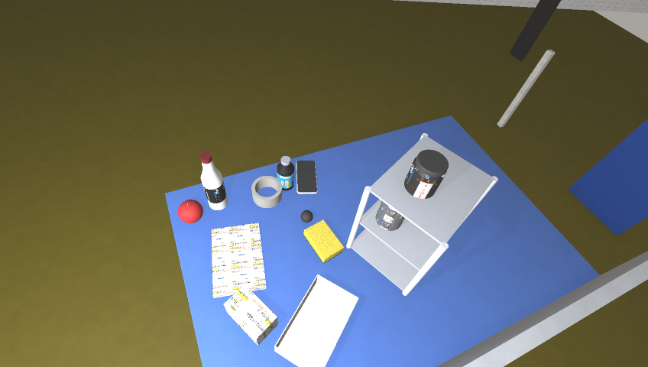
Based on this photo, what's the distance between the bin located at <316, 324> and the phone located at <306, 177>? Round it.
approx 19 inches
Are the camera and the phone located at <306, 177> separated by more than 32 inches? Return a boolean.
True
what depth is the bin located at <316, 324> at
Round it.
Approximately 36 inches.
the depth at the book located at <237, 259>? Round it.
Looks like 39 inches.
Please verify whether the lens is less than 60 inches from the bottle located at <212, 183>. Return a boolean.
True
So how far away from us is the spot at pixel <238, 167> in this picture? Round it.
81 inches, roughly.
